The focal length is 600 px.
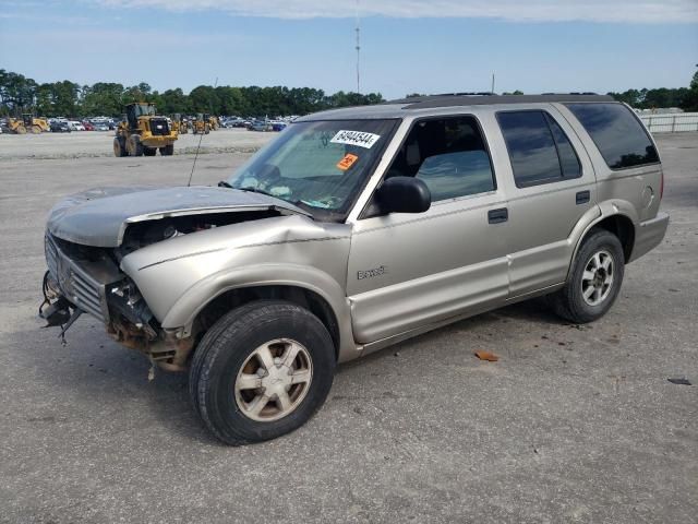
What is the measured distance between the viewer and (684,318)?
4977mm

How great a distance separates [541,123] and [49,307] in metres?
3.60

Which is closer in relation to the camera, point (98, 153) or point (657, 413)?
point (657, 413)

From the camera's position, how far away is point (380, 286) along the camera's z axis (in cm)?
348

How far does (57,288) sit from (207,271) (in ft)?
4.30

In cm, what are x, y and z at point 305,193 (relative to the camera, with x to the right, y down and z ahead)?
(-26, -42, 367)

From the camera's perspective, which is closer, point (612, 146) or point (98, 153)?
point (612, 146)

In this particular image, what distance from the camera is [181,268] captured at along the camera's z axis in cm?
283

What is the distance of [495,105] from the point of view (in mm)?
4199

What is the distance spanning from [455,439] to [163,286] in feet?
5.55

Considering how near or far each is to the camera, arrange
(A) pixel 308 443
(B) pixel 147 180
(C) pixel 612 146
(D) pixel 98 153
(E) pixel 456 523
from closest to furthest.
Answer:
(E) pixel 456 523
(A) pixel 308 443
(C) pixel 612 146
(B) pixel 147 180
(D) pixel 98 153

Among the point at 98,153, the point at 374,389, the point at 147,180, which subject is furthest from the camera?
the point at 98,153

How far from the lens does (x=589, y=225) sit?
14.9ft

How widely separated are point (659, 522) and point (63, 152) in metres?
34.3

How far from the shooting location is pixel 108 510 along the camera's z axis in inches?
105

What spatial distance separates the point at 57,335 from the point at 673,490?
4356 millimetres

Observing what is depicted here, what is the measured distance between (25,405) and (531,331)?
11.8ft

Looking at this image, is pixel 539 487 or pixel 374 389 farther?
pixel 374 389

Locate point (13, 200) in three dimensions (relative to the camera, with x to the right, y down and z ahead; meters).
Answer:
(-7.08, -1.30, 12.70)

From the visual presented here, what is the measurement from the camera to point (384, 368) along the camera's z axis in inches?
161

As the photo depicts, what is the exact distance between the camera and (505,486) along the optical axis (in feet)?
9.11

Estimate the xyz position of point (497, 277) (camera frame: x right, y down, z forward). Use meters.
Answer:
(1.00, 0.11, 4.06)

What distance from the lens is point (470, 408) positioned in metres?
3.52
